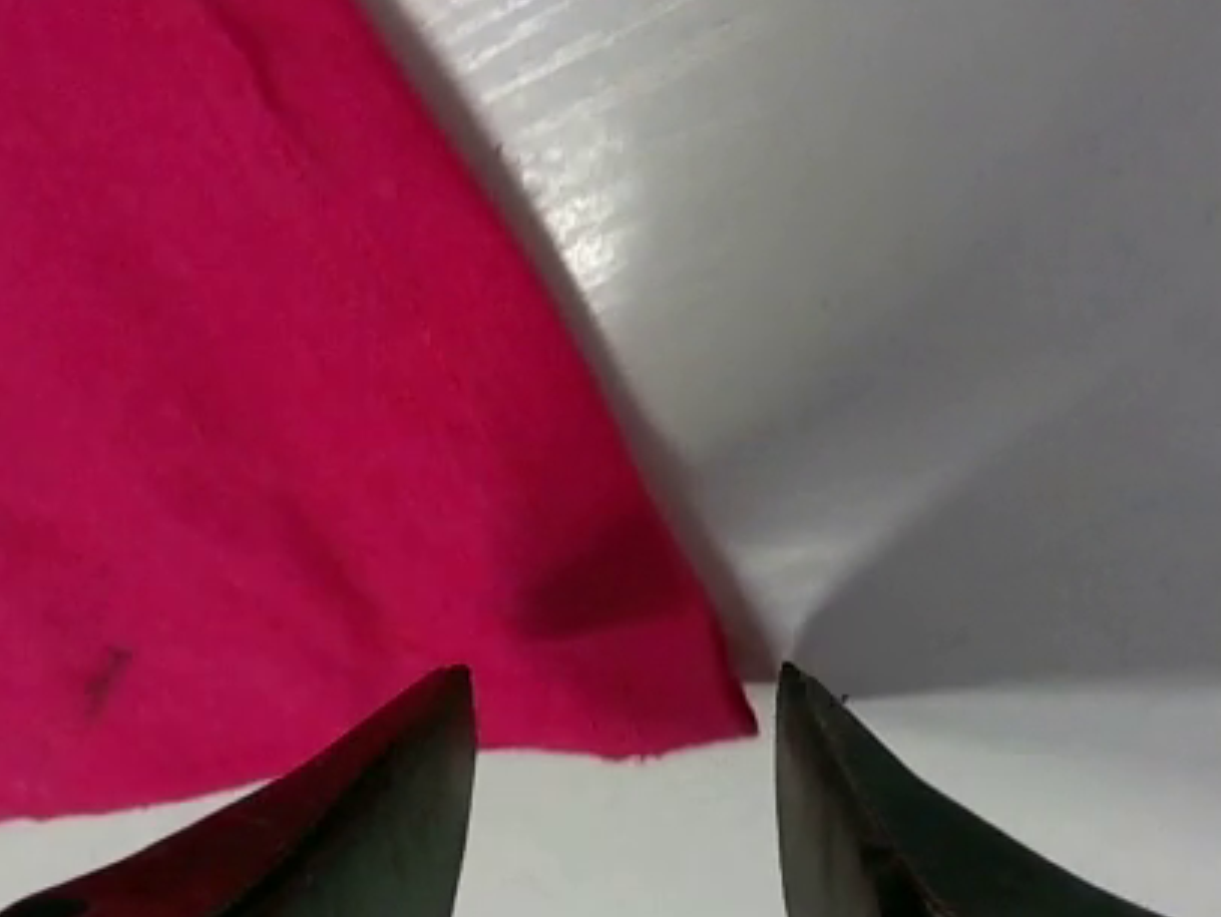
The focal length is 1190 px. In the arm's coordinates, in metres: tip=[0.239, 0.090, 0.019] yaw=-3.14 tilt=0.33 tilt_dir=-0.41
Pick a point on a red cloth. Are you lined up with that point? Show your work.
Red cloth: pixel (139, 413)
Spot straight below the gripper: (644, 648)
Gap right in the image ≈ -0.069 m
Gap up in the image ≈ 0.024 m
Image right, in the arm's axes = (cos(yaw), sin(yaw)) = (cos(-3.14), sin(-3.14)) = (-1.000, -0.002)
Image up, in the arm's axes = (-sin(yaw), cos(yaw)) = (0.002, -1.000)
Move = gap right × image right + gap up × image up = -0.069 × (-1.000, -0.002) + 0.024 × (0.002, -1.000) = (0.069, -0.024) m
Goal = tip + move = (0.239, 0.090) + (0.069, -0.024) = (0.308, 0.066) m
Distance to move = √(0.069² + (-0.024)²) = 0.073 m
Lined up (within 0.02 m)? 0.073 ≥ 0.02, so no
